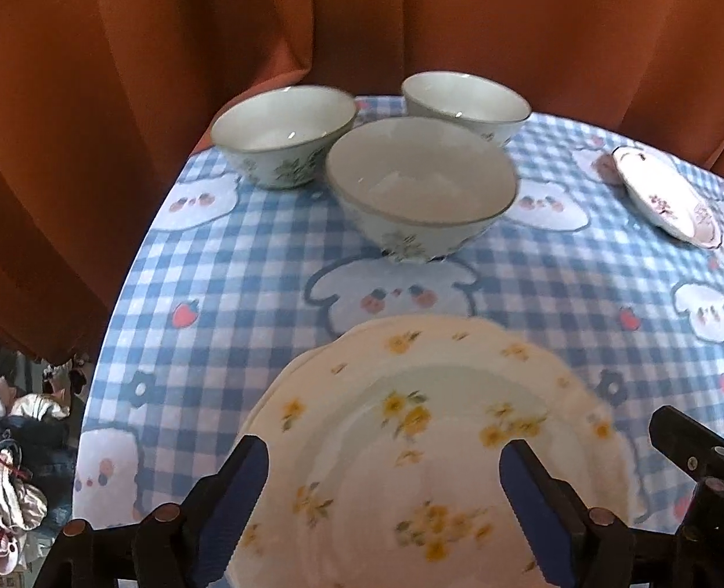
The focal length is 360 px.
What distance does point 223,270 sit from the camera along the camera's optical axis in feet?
0.855

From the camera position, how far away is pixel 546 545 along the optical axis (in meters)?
0.060

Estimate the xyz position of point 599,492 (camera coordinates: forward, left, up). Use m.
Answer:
(0.129, -0.119, -0.095)

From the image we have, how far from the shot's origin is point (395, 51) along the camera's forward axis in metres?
0.361

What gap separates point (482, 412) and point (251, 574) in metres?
0.144

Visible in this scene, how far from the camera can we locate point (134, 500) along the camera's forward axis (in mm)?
163

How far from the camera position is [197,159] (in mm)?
356

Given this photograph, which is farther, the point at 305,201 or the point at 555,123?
the point at 555,123

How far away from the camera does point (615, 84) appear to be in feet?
1.159

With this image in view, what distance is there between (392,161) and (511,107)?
0.165 metres

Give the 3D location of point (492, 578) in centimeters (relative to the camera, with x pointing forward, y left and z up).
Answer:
(13.3, -6.7, -14.5)

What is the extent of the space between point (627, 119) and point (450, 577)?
62.5 cm

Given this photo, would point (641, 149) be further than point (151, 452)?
Yes

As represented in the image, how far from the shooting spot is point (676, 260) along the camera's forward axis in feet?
0.901

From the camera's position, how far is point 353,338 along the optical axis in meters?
0.184

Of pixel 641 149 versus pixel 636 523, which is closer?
pixel 636 523

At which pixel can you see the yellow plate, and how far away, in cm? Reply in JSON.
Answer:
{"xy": [424, 497], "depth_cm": 16.1}

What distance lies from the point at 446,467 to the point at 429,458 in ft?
0.035
